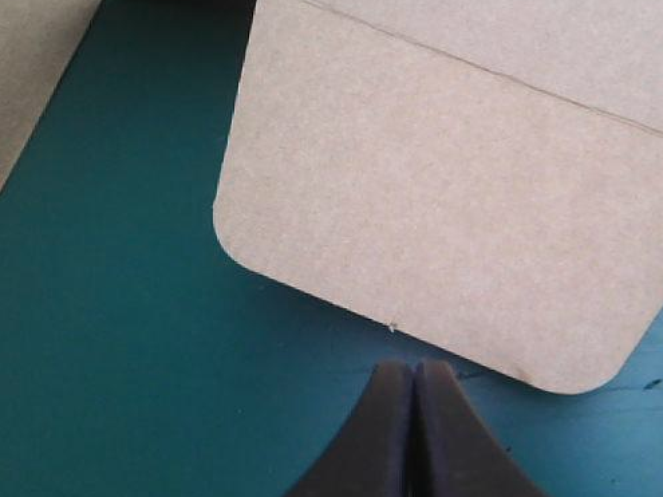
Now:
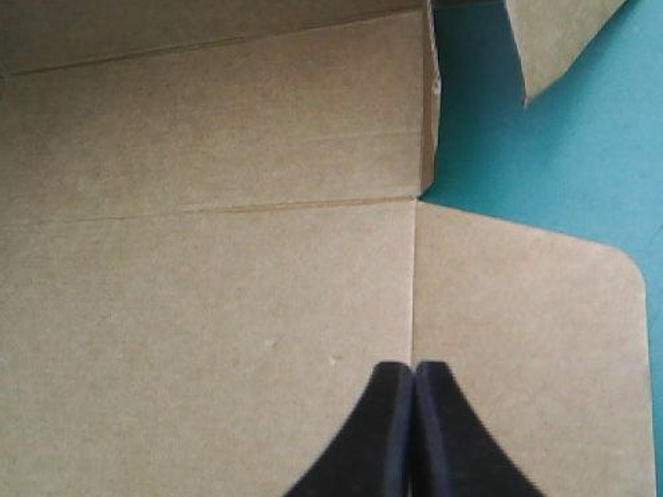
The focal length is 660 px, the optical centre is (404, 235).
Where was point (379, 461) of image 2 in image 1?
on the gripper
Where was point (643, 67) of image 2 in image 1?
out of view
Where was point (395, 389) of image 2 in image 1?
on the gripper
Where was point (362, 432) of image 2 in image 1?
on the gripper
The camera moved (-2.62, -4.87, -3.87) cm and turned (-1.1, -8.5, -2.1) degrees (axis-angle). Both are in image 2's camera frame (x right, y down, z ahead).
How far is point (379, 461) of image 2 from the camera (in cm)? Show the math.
In image 1: it moves with the camera, so can't triangulate
Depth by eye ≈ 8.5 cm
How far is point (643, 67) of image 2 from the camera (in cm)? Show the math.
In image 1: out of view, so can't triangulate
Depth by eye ≈ 28.8 cm
